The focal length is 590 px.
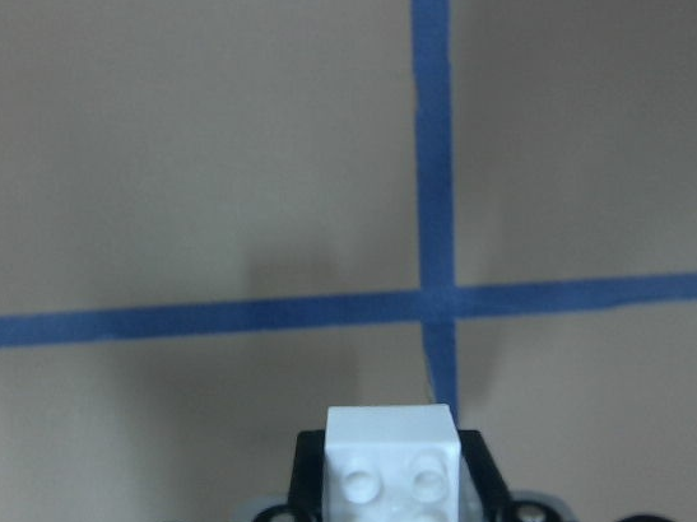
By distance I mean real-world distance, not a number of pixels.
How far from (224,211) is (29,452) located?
100 mm

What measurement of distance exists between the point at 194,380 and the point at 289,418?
0.032 meters

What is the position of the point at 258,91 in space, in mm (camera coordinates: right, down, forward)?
(-25, -47, 163)

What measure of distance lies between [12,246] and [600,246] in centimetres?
17.2

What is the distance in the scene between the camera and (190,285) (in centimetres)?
17.5

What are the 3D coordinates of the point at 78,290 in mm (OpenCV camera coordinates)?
(-80, 9, 175)

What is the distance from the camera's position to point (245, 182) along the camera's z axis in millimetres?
169

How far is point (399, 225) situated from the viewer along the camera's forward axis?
172mm

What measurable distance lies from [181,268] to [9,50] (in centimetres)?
7.6

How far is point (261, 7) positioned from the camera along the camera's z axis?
0.159 meters

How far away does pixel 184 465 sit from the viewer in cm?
18.7

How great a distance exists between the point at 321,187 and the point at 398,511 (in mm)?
88

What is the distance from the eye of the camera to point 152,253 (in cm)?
17.3

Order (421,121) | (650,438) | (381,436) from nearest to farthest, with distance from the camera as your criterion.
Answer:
(381,436)
(421,121)
(650,438)

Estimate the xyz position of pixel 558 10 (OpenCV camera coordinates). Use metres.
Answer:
(0.057, -0.068, 0.159)

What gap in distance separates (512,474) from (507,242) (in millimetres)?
75

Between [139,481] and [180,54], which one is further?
[139,481]

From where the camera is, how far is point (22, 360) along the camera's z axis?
0.179 metres

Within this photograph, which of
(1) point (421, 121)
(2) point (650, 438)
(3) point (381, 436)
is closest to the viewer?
(3) point (381, 436)

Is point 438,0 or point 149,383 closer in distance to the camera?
point 438,0

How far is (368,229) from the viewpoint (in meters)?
0.172

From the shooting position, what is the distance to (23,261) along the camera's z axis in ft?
0.568
